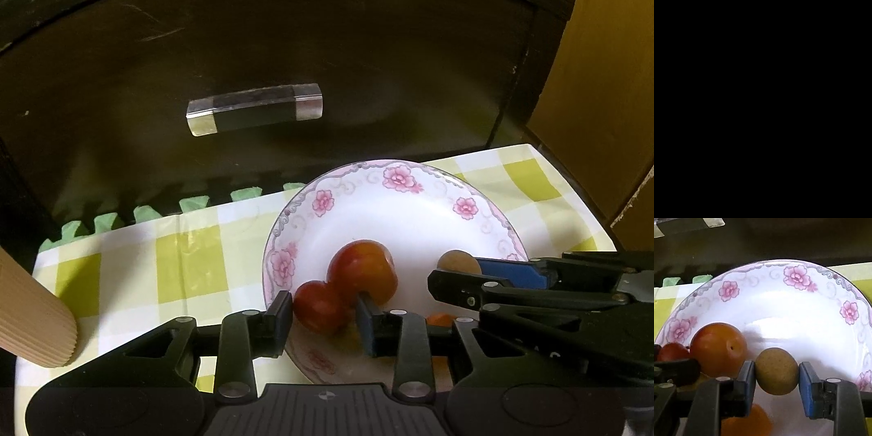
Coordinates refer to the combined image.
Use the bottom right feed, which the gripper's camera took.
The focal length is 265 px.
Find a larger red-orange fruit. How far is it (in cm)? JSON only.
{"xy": [719, 348], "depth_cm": 18.3}
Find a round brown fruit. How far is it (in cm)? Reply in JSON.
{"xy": [775, 369], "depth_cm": 13.6}
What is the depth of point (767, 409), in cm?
18.0
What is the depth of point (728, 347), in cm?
18.4
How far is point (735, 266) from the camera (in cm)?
28.4
